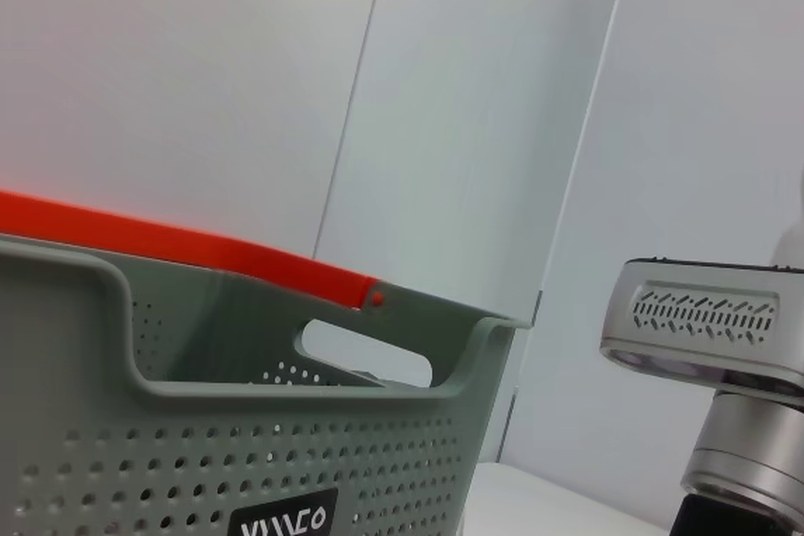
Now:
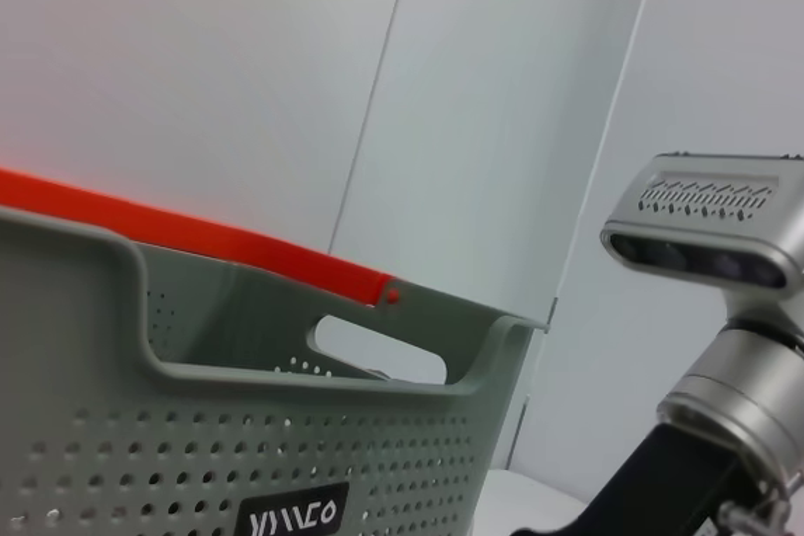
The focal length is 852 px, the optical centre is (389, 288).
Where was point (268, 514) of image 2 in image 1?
[259, 523]
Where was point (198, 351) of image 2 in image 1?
[187, 359]
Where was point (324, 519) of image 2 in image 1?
[315, 525]
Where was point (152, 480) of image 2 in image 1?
[143, 496]
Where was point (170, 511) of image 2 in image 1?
[162, 525]
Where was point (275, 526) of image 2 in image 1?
[266, 535]
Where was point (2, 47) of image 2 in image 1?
out of view
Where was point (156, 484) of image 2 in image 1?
[147, 500]
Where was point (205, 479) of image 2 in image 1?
[195, 492]
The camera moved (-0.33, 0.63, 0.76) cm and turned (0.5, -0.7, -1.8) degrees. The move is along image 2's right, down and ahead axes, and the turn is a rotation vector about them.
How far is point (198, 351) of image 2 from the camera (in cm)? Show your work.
Match in image 1: (187, 359)
Lens distortion: small
Without the rotation = (187, 359) rotated by (-0.5, 0.7, 1.8) degrees = (196, 360)
Disparity in y = 360 - 351 = 9 px, too small to triangulate
Depth ≈ 58.8 cm
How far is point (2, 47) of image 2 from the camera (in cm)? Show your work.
Match in image 1: out of view, so can't triangulate
Depth ≈ 46.0 cm
